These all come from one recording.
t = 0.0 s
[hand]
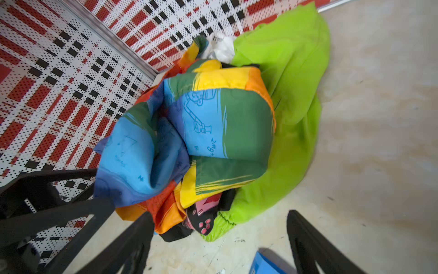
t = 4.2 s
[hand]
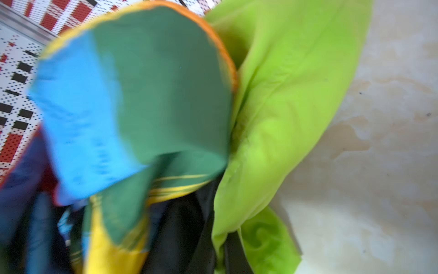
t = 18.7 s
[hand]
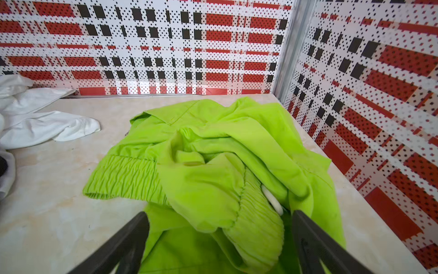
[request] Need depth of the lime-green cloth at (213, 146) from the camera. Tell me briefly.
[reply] About 16.9 cm from the camera.
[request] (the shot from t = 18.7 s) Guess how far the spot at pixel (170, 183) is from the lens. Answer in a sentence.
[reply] I'd say 12.2 cm.
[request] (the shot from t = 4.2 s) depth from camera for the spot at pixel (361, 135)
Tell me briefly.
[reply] Approximately 13.4 cm.
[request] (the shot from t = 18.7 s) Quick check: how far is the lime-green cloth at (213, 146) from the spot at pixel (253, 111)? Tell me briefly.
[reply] Somewhere around 8.2 cm.
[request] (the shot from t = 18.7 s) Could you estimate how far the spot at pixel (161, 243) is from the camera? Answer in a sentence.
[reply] It's 16.7 cm away.
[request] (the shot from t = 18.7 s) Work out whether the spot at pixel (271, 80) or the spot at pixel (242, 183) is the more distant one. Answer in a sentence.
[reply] My answer is the spot at pixel (271, 80).
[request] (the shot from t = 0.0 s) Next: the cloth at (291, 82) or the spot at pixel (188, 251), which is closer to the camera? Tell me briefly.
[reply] Should be the cloth at (291, 82).
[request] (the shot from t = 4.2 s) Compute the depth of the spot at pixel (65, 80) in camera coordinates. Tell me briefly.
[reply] 6.4 cm, roughly.
